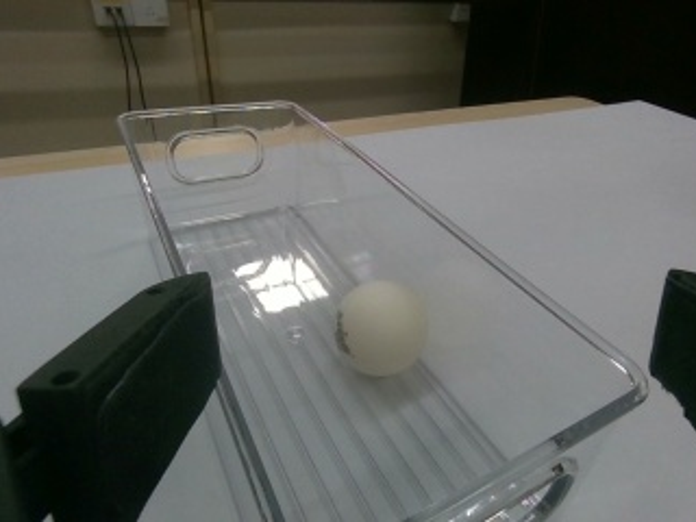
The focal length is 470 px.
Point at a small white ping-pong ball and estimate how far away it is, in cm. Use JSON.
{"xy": [381, 329], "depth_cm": 18.9}
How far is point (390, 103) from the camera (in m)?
1.775
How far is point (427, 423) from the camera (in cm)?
19.6
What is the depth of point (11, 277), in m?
0.250
